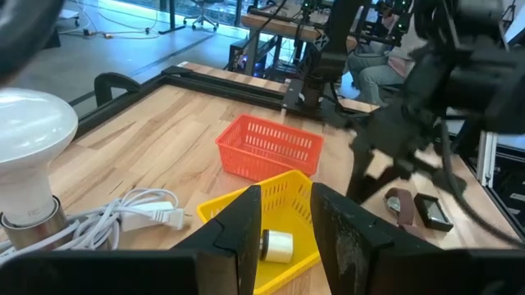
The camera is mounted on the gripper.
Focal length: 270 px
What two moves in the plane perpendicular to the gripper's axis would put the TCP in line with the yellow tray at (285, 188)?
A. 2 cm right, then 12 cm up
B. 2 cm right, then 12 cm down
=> B
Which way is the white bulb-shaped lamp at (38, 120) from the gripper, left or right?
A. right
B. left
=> B
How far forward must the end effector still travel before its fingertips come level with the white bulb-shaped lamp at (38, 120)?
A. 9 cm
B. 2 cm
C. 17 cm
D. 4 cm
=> A
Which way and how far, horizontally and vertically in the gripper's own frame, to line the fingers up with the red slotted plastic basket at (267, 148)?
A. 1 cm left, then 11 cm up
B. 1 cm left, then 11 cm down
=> B
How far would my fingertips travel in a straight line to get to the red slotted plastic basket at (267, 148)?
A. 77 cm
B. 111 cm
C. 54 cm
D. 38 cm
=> D
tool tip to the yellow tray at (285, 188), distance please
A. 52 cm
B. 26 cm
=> B
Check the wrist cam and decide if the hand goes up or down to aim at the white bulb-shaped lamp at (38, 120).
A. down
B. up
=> B
